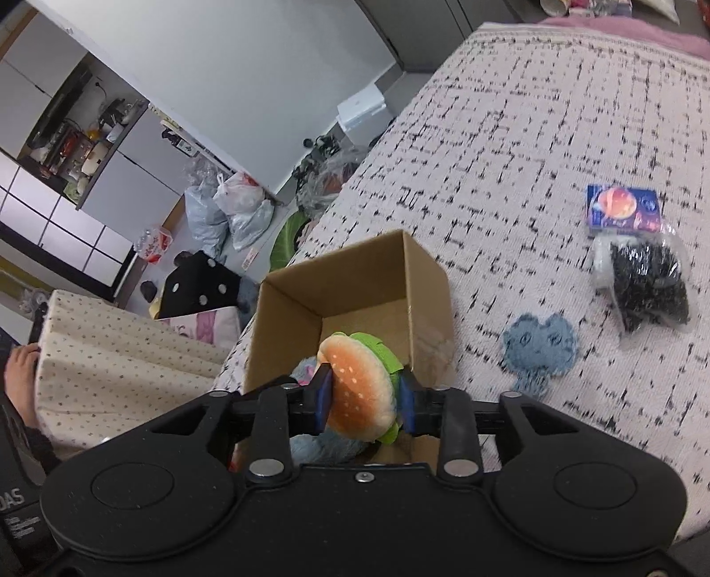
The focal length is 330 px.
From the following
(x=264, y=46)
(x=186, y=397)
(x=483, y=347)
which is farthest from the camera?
(x=264, y=46)

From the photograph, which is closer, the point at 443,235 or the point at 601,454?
the point at 601,454

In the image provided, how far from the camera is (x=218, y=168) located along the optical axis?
134.5 cm

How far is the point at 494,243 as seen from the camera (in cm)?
29.4

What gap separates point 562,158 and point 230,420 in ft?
1.182

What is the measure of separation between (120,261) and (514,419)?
315.5 cm

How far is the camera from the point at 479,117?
362 mm

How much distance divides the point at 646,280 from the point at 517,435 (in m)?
0.181

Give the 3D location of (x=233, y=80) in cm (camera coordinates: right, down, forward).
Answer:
(-49.6, -80.0, 99.4)

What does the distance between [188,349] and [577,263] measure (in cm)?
78.0

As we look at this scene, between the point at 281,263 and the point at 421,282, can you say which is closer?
the point at 421,282

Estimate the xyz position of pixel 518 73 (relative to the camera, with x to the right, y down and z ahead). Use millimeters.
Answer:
(214, -303, 349)

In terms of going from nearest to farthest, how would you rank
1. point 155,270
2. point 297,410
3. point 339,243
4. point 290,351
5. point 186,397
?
point 297,410 < point 290,351 < point 339,243 < point 186,397 < point 155,270

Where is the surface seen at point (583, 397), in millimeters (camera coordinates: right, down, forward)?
(159, 77, 193)

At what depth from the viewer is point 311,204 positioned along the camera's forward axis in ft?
3.576

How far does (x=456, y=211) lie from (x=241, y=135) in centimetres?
111.5

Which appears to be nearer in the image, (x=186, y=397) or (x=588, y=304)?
(x=588, y=304)

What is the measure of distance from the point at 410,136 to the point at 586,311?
1.032 feet

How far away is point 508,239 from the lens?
286 millimetres

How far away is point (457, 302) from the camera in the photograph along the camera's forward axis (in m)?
0.296

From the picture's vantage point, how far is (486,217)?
306 mm

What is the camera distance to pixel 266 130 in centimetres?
117.2

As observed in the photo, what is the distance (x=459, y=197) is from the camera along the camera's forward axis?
334 mm
